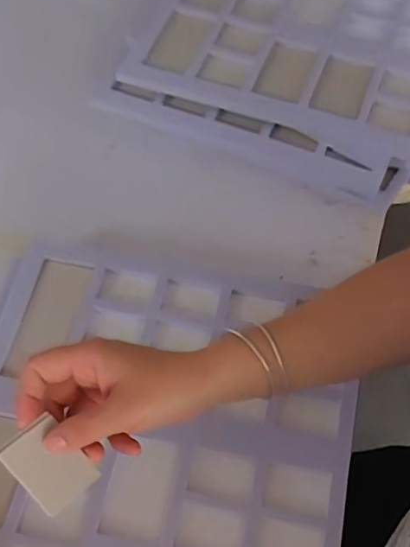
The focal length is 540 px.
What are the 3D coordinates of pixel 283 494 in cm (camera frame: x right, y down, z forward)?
(6.6, 18.8, 42.8)

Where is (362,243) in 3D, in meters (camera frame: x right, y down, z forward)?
(0.178, -0.024, 0.644)

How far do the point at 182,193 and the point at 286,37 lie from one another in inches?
8.28

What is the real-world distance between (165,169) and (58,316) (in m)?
0.244

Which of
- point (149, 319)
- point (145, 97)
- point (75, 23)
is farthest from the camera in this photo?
point (75, 23)

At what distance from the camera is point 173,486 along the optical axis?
0.429 metres

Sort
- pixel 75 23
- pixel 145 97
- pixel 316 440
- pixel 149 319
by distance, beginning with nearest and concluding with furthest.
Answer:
1. pixel 316 440
2. pixel 149 319
3. pixel 145 97
4. pixel 75 23

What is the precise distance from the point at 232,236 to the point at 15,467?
1.374 ft

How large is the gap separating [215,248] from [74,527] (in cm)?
38.2

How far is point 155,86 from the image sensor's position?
688mm

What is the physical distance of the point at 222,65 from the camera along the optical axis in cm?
71.5

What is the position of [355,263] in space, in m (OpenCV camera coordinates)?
(0.168, -0.003, 0.632)

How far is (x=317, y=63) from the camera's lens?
70.9cm

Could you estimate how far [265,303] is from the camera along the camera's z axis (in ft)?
1.826

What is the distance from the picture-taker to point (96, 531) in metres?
0.407

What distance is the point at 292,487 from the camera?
0.432 m

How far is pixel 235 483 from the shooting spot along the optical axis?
0.433 m

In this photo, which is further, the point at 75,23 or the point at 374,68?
the point at 75,23

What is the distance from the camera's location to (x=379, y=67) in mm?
699

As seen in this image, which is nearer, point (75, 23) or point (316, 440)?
point (316, 440)

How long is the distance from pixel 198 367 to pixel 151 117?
419 millimetres

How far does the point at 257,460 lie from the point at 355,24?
0.541 metres
